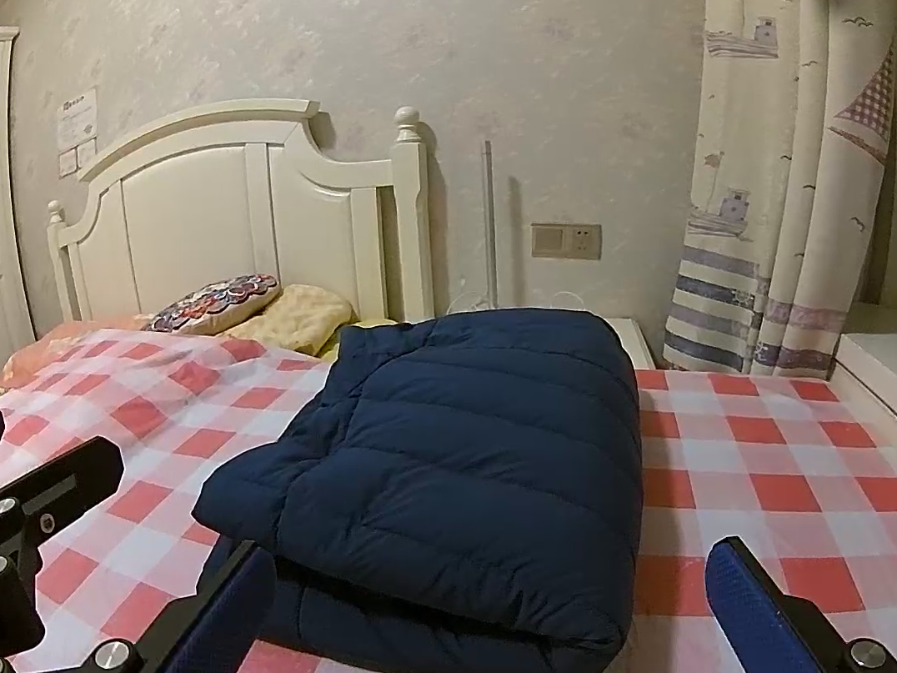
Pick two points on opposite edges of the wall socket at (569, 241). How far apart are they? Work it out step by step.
True span ≈ 17.0 cm
Opposite edges: (532, 240), (601, 242)
Span in pixels = sqrt((601 - 532)^2 + (242 - 240)^2) = 69 px
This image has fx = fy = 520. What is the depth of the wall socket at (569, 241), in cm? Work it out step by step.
Distance from the camera = focal length * true span / span in pixels = 520 * 17.0 / 69 = 128.1 cm
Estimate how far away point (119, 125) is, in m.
1.210
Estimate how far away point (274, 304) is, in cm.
118.0
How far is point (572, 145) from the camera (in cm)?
110.7
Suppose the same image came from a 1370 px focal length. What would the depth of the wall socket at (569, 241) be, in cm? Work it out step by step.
Distance from the camera = focal length * true span / span in pixels = 1370 * 17.0 / 69 = 337.5 cm
